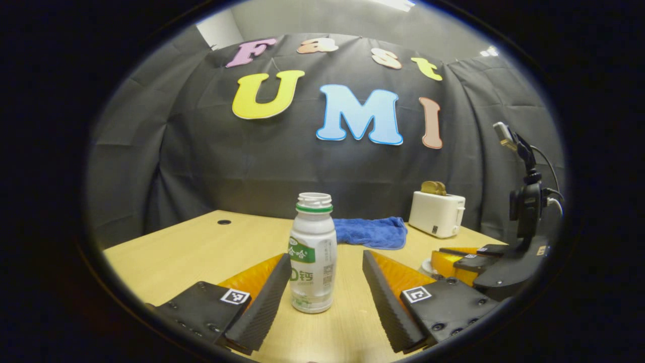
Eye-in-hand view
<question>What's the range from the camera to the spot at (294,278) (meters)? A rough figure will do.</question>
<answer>Its depth is about 0.16 meters.</answer>
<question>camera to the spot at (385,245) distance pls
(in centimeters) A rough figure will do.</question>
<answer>I'd say 42 centimeters.</answer>
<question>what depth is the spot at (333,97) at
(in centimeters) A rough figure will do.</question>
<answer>Its depth is about 61 centimeters.</answer>
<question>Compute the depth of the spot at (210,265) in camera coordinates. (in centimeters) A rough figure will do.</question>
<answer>The spot at (210,265) sits about 25 centimeters away.</answer>
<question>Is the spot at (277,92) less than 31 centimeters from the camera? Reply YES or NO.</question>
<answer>NO</answer>
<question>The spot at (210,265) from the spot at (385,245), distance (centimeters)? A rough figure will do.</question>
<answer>About 47 centimeters.</answer>
